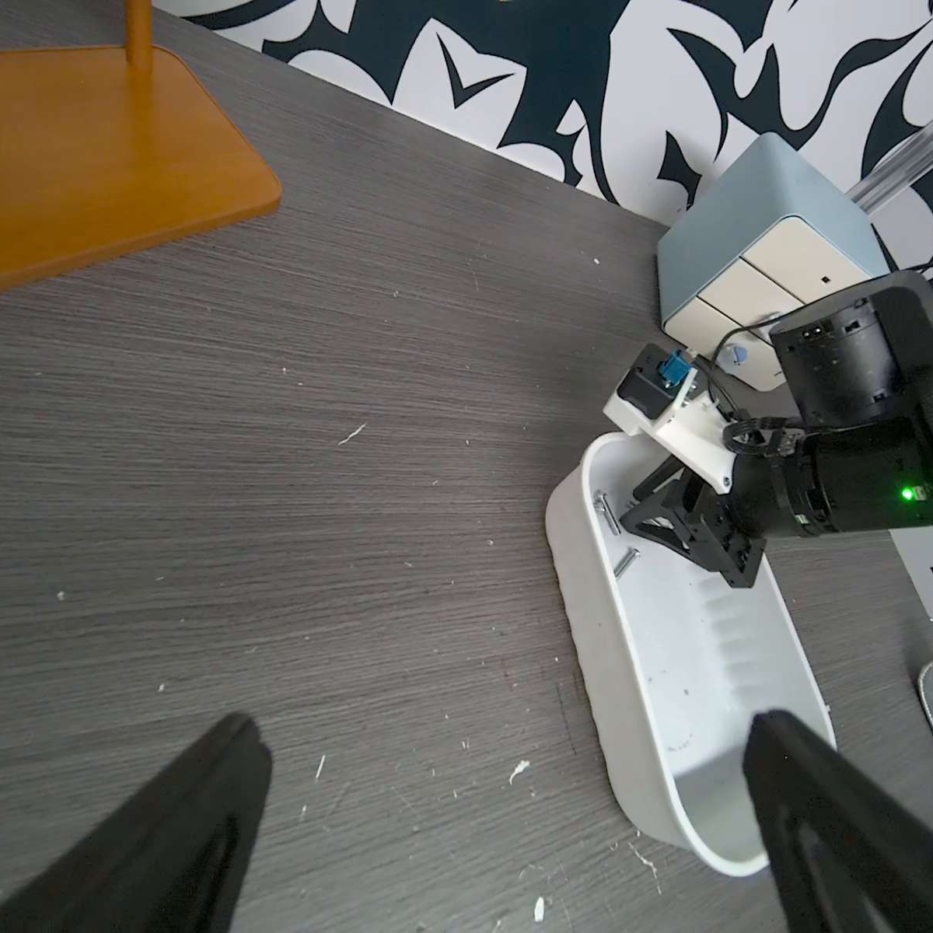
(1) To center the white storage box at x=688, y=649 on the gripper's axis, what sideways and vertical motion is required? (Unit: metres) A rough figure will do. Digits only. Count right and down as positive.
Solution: [+0.15, +0.22]
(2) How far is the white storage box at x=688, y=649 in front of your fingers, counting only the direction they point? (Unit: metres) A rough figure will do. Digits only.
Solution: 0.23
